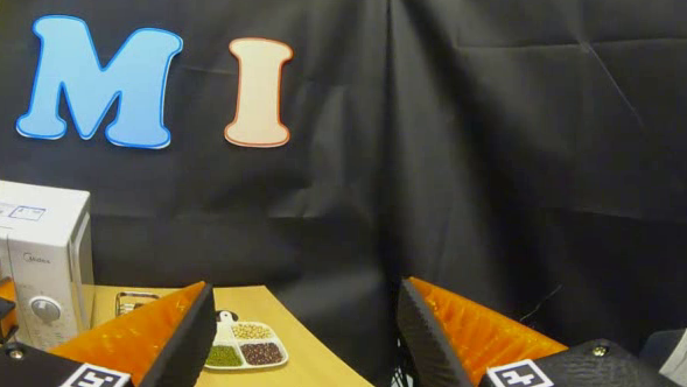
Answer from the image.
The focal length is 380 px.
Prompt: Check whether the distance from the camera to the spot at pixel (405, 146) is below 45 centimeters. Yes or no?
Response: No

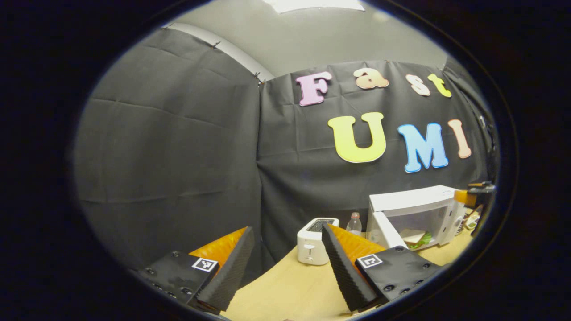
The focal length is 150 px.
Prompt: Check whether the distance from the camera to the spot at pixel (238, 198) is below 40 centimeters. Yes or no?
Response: No

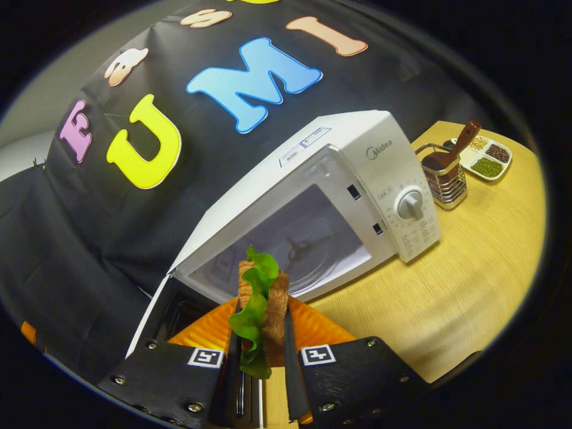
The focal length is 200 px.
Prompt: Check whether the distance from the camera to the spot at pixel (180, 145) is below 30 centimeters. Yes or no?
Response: No

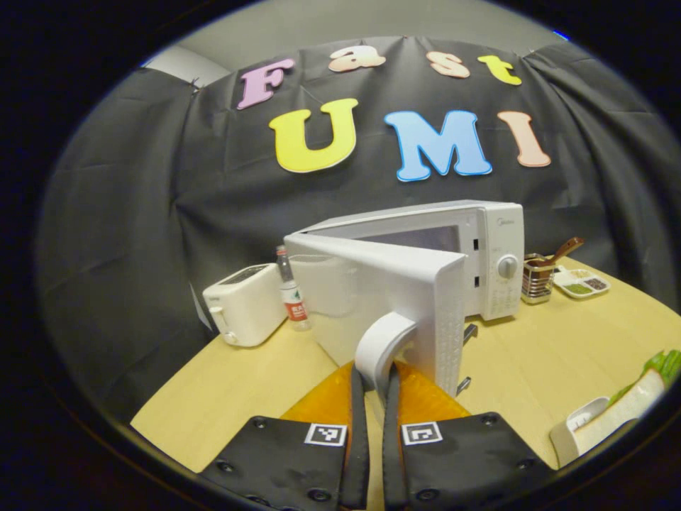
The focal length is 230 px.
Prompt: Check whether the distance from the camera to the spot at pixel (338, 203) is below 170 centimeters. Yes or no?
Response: Yes

